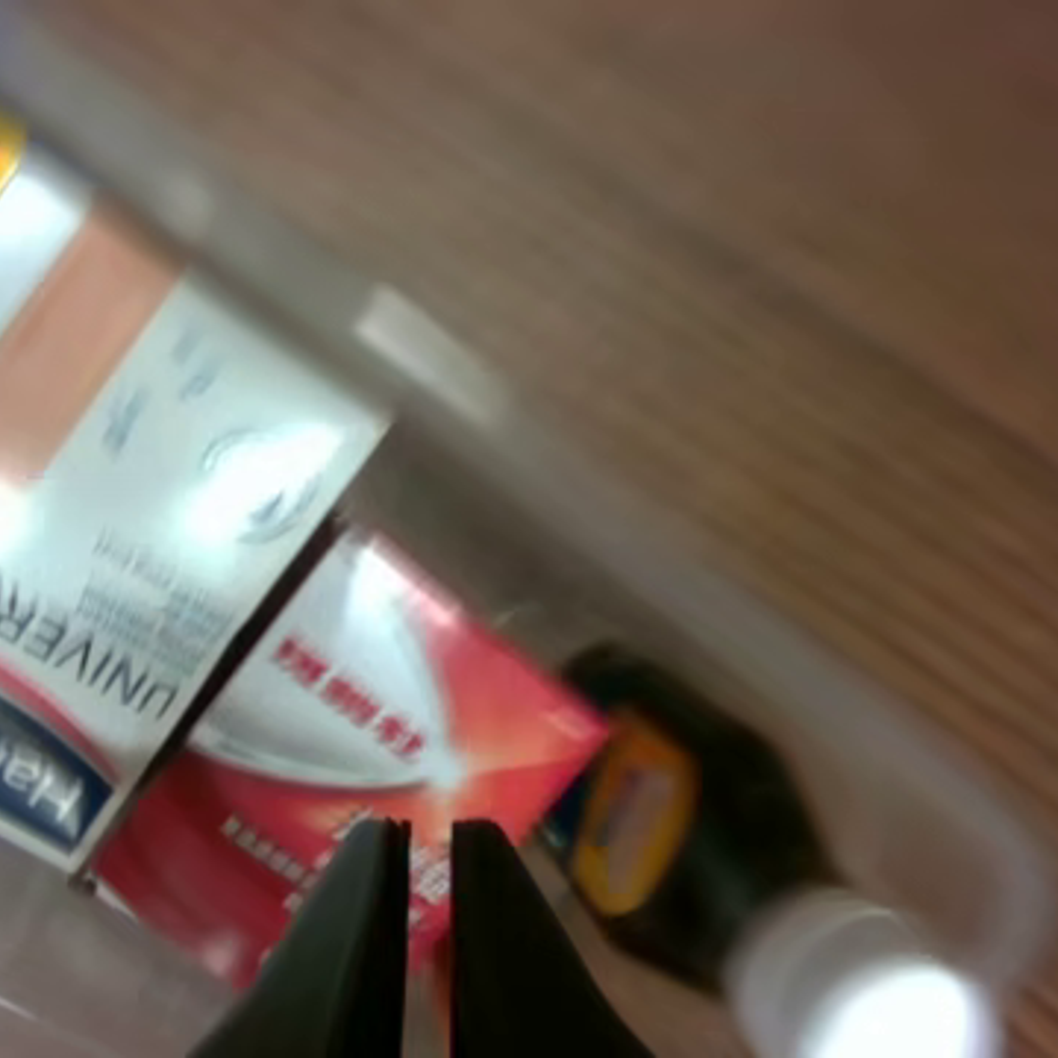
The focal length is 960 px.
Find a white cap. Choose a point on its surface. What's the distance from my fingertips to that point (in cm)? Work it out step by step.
Where the fingertips would meet: pixel (409, 876), depth: about 9.5 cm
White cap: pixel (841, 994), depth: about 13.3 cm
Forward = object depth - fingertip depth = 13.3 - 9.5 = 3.8 cm
Right of the fingertips: about 6.1 cm
Down from the fingertips: about 3.1 cm
Distance = sqrt(forward^2 + right^2 + down^2) = sqrt(3.8^2 + 6.1^2 + 3.1^2) = 7.8 cm
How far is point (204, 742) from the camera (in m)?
0.190
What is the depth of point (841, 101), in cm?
23.1
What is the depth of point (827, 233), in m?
0.235
